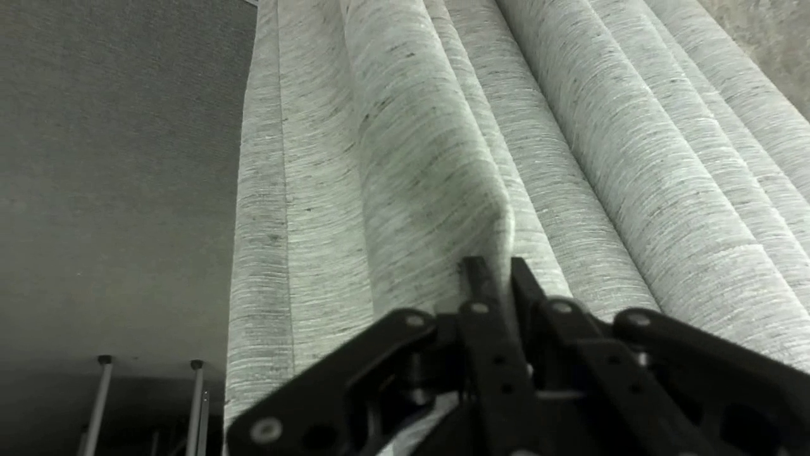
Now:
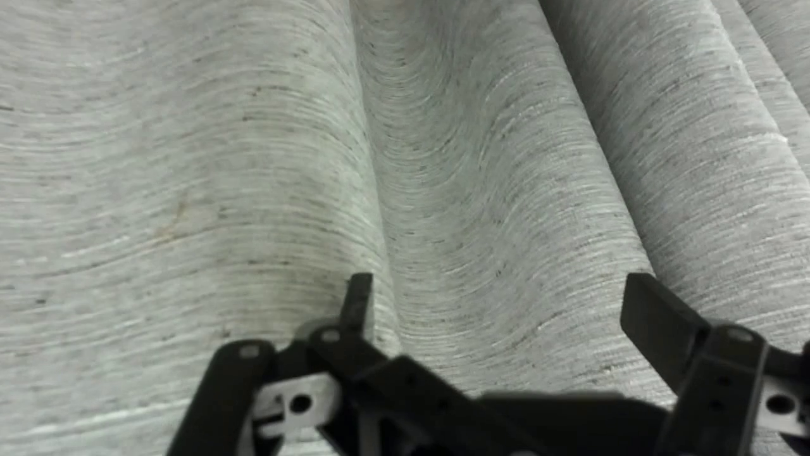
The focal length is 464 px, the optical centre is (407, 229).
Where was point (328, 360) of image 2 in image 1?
on the gripper
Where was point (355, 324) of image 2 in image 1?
on the gripper
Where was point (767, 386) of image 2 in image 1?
on the gripper
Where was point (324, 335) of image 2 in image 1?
on the gripper
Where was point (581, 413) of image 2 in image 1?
on the gripper
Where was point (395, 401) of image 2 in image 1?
on the gripper
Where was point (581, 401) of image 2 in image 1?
on the gripper
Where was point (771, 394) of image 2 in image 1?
on the gripper
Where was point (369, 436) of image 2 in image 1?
on the gripper
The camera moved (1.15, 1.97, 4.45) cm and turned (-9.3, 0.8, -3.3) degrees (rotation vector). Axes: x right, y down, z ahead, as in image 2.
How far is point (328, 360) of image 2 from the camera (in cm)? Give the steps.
In image 1: it moves with the camera, so can't triangulate
Depth by eye ≈ 10.6 cm
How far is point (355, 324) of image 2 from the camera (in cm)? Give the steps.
In image 1: it moves with the camera, so can't triangulate
Depth by eye ≈ 12.4 cm
